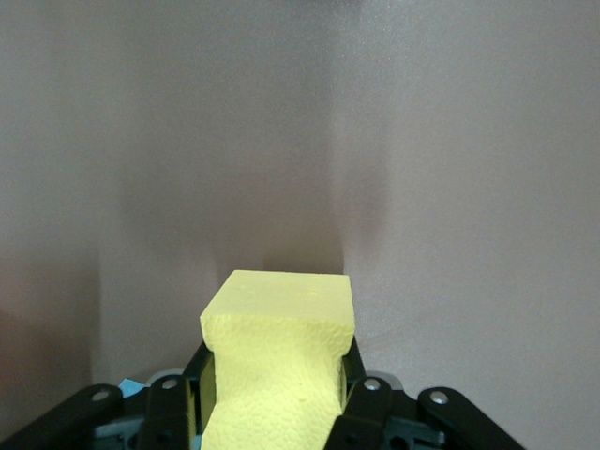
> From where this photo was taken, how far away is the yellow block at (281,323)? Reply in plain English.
I'd estimate 13.3 centimetres.
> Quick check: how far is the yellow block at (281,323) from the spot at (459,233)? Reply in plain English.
Straight line: 11.7 centimetres.
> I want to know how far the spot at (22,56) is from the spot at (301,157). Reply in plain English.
Close to 16.0 centimetres.
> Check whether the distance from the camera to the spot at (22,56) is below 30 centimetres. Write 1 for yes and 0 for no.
1
